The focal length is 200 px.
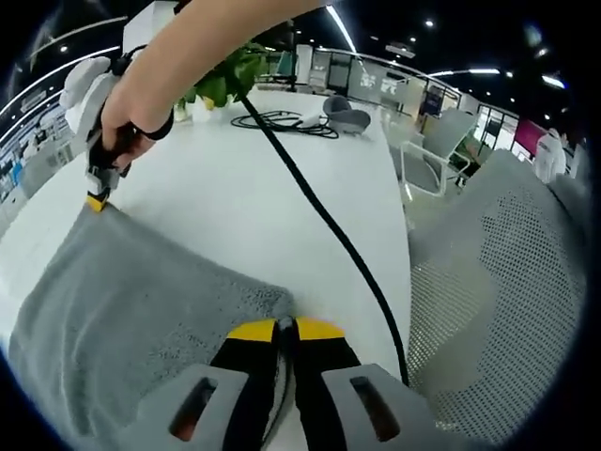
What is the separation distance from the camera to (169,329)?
0.111 meters

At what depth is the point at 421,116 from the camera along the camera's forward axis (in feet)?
13.320

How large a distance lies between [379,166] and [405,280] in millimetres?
268

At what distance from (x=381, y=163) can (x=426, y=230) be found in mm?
221

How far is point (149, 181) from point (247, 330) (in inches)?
12.16

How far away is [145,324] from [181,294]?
0.042 metres

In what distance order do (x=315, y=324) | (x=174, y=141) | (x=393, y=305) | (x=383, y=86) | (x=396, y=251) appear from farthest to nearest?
(x=383, y=86)
(x=174, y=141)
(x=396, y=251)
(x=393, y=305)
(x=315, y=324)

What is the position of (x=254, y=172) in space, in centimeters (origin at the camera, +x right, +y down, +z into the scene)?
(-6.0, -8.6, 29.5)

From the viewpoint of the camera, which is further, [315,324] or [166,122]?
[166,122]

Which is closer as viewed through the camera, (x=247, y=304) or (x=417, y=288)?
(x=247, y=304)

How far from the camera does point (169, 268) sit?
150 millimetres

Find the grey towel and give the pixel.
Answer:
(122, 310)

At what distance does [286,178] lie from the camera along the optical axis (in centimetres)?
28.8

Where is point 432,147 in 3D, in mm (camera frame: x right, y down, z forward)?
(916, -530, 993)

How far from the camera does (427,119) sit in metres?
3.743

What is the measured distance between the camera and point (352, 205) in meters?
0.254

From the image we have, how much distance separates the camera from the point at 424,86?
3.657m

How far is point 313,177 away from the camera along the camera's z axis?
300mm

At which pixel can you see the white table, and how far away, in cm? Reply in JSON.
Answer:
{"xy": [244, 197], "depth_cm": 24.6}

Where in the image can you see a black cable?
(331, 224)
